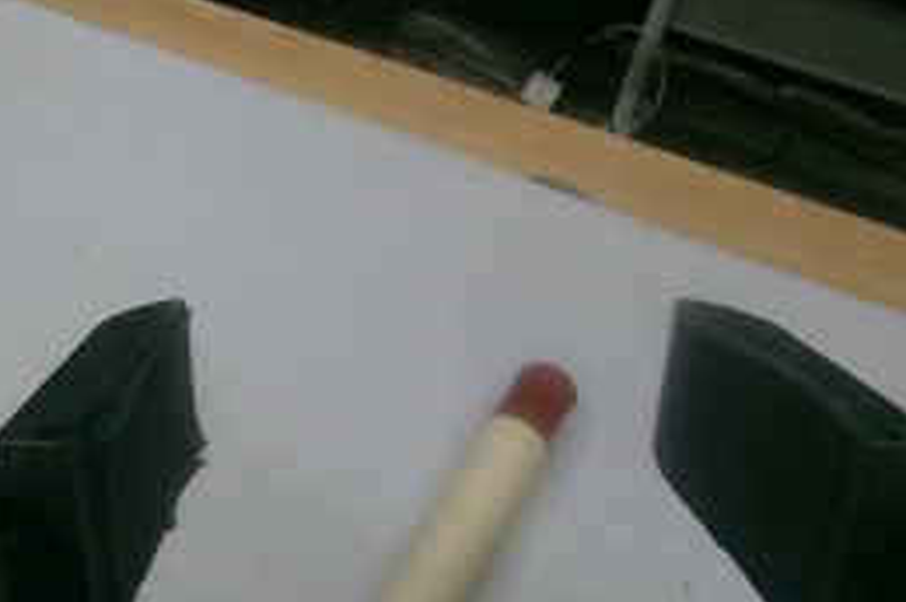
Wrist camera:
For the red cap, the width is 18mm.
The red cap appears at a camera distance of 243mm.
